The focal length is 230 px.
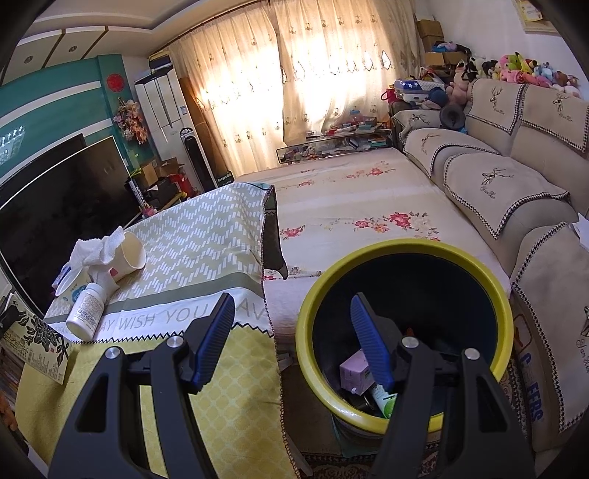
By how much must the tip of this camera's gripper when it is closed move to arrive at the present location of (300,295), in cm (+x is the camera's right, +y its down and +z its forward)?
(3.1, 17.2, 72.8)

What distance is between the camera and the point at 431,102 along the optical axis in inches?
56.44

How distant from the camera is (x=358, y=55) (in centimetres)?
182.1

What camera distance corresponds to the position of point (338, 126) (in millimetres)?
2333

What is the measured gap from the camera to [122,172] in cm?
159.3

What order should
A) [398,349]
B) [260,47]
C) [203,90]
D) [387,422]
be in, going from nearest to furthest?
[398,349] → [387,422] → [260,47] → [203,90]

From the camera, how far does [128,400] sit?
0.048 meters

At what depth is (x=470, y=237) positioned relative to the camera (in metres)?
0.817

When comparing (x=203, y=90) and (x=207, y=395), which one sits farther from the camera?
(x=203, y=90)

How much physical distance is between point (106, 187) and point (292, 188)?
1.655 metres

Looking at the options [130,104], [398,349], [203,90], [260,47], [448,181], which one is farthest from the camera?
[203,90]

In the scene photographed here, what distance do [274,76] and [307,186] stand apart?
1.551 metres

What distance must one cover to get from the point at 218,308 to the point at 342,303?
20.6 cm

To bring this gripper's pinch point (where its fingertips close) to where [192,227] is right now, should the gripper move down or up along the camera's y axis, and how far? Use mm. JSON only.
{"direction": "up", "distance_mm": 61}

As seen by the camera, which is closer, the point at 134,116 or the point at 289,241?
the point at 289,241

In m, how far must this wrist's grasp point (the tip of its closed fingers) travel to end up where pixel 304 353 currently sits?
0.091

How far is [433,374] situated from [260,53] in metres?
2.906

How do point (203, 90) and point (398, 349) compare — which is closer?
point (398, 349)

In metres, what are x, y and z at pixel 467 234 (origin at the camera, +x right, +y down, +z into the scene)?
(0.836, -0.034, 0.839)

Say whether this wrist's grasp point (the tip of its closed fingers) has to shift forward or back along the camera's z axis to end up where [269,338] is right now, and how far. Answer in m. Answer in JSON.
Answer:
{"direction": "forward", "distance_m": 0.057}

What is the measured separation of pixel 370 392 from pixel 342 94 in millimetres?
2734

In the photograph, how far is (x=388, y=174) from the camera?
1546 mm

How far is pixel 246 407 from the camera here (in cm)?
12.4

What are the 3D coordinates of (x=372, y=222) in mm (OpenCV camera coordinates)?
(418, -98, 1127)

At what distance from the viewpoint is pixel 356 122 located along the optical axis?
2224mm

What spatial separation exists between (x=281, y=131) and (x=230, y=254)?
2.611 metres

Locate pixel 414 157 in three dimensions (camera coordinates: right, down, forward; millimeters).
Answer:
(956, -652, 1501)
